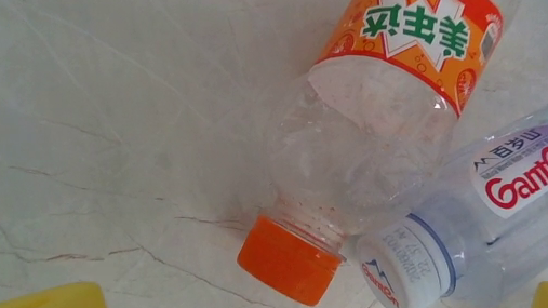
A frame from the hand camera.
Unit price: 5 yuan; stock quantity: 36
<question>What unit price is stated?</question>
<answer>5 yuan</answer>
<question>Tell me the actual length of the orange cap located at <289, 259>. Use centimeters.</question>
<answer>Probably 2.9 cm.</answer>
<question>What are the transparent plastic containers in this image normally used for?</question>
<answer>Holding beverages</answer>
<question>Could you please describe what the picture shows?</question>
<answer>The picture shows a clear bottle with an orange cap and an orange label beside another clear bottle with a white cap and a red and white label, both lying on a light veined surface, with yellow parts visible at the lower edge.</answer>
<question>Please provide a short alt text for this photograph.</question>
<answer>Two clear plastic bottles lie on a pale, marble-patterned surface.</answer>
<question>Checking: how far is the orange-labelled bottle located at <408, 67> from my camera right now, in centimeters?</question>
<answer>It's roughly 12.1 cm from the lens.</answer>
